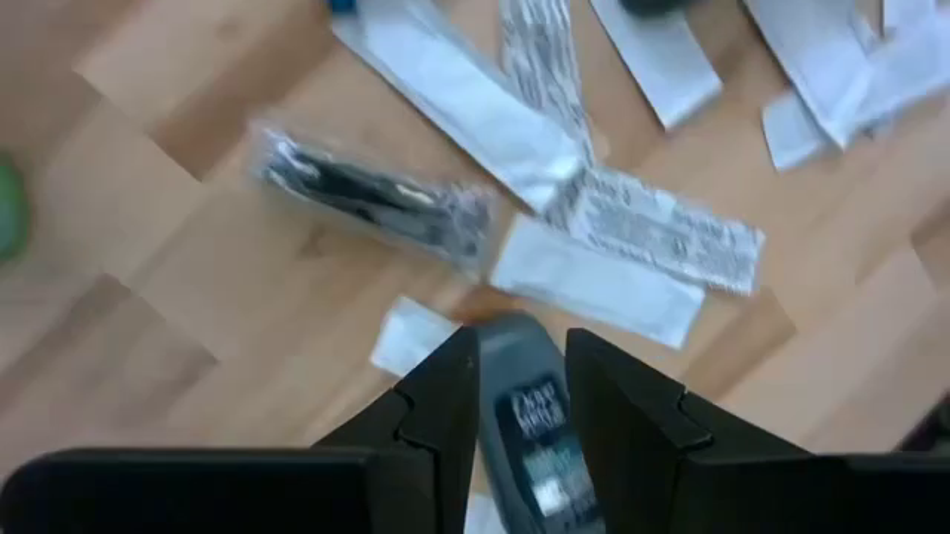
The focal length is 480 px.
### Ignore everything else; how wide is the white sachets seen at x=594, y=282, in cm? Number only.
2.6

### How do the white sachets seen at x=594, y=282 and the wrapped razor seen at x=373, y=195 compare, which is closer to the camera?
wrapped razor

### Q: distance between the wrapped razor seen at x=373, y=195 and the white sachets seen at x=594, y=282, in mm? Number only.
90

